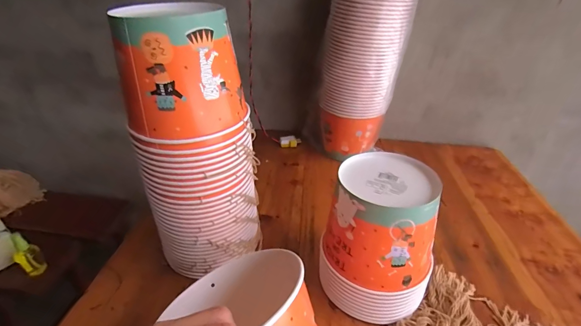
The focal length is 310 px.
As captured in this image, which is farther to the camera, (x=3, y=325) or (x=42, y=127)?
(x=42, y=127)

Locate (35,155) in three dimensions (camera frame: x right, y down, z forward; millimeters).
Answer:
(-905, -26, 1089)

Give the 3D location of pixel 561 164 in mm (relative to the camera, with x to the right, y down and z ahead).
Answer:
(773, 5, 877)

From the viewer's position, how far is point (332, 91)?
27.59 inches

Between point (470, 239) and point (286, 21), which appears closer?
point (470, 239)

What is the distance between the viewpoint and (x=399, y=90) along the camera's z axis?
83.7cm

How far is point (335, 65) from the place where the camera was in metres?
0.675

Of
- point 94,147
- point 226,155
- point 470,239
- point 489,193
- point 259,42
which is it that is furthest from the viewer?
point 94,147

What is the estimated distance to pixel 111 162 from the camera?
119.2 centimetres

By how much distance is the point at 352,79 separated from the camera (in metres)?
0.675

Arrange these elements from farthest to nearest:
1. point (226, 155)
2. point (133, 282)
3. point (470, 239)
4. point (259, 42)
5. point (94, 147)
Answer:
point (94, 147), point (259, 42), point (470, 239), point (133, 282), point (226, 155)

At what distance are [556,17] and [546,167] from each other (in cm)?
41.1

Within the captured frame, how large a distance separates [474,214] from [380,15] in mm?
445

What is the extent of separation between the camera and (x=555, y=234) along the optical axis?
23.22 inches

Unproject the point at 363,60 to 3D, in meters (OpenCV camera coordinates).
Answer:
(0.155, -0.217, 0.652)

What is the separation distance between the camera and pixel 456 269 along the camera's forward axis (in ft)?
1.701

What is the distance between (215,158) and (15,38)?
92.4 cm

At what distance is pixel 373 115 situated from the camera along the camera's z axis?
72.9 centimetres

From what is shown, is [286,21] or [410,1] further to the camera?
[286,21]

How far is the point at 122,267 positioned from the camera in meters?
0.509

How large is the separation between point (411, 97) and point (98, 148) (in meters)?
1.108

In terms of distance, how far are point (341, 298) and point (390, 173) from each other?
203 mm

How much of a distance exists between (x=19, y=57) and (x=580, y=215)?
178.2 cm
